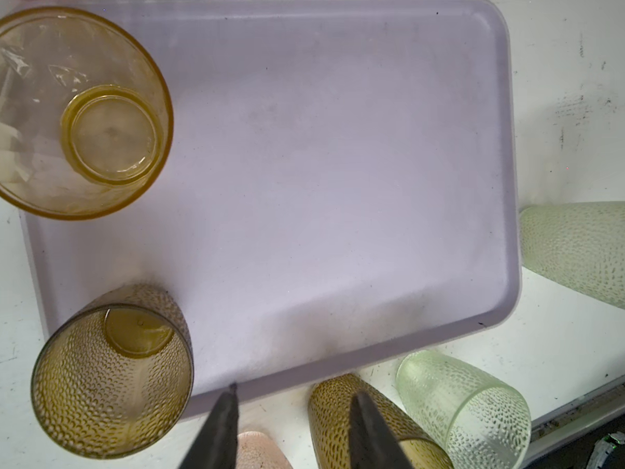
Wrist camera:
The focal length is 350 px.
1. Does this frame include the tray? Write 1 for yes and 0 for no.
1
